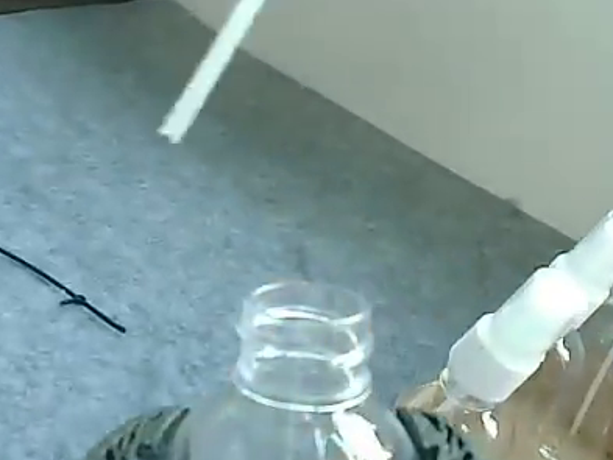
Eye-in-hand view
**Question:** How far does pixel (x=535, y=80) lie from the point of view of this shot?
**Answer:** Approx. 48.9 centimeters.

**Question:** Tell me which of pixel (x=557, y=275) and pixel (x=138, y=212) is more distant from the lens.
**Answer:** Pixel (x=138, y=212).

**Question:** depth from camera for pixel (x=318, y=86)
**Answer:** Approx. 63.2 centimeters.

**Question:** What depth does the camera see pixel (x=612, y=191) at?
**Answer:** Approx. 47.3 centimeters.

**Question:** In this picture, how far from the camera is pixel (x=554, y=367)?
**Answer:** Approx. 25.8 centimeters.

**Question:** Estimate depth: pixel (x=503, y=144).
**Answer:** Approx. 52.1 centimeters.

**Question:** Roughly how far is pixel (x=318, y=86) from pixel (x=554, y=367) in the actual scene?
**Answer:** Approx. 42.1 centimeters.

